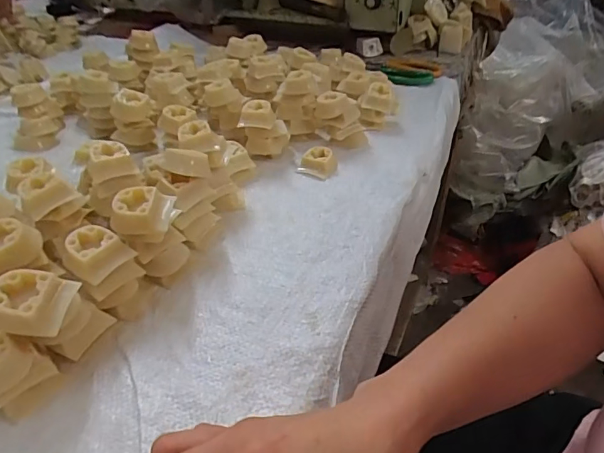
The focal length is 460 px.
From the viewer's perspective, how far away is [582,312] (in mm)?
281

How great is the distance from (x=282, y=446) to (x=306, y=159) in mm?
358

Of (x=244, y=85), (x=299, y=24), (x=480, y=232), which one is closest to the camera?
(x=244, y=85)

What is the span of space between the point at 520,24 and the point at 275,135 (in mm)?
1141

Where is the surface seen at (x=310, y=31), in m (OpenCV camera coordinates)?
(0.017, -0.402, 0.941)

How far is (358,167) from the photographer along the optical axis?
51.6 cm

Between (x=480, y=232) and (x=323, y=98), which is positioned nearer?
(x=323, y=98)

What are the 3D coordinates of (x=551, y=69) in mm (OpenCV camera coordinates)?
(689, -435, 1233)

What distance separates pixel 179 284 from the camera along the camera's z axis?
383mm

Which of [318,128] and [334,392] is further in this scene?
[318,128]

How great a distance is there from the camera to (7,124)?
2.088 ft

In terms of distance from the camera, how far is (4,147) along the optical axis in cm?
59.4

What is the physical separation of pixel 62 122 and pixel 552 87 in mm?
1209

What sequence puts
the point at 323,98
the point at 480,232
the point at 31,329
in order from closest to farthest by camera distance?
the point at 31,329
the point at 323,98
the point at 480,232

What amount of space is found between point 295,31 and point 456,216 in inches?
25.32

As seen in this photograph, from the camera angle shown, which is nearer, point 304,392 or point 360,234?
point 304,392

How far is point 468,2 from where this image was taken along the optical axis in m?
0.94

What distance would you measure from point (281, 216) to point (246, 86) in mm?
241

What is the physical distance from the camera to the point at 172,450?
0.727ft

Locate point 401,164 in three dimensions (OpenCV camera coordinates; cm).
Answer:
(11.5, -7.1, 52.3)

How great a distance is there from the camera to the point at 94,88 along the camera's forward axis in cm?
55.8

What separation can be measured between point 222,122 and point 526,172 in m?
1.00

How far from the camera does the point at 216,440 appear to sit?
8.61 inches
